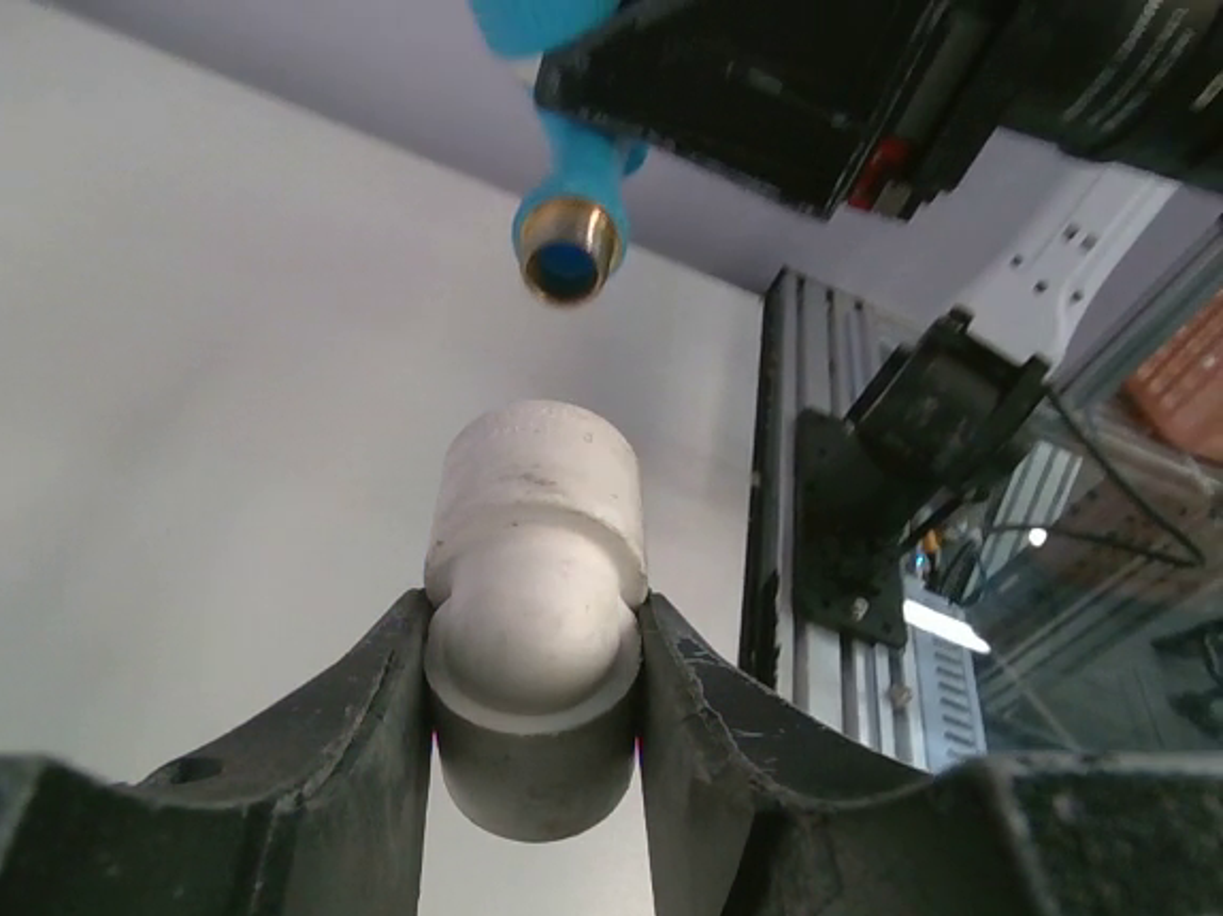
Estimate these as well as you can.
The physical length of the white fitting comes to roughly 3 inches.
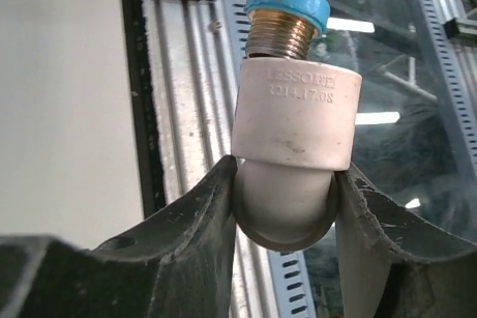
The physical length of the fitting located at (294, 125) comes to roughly 2 inches.
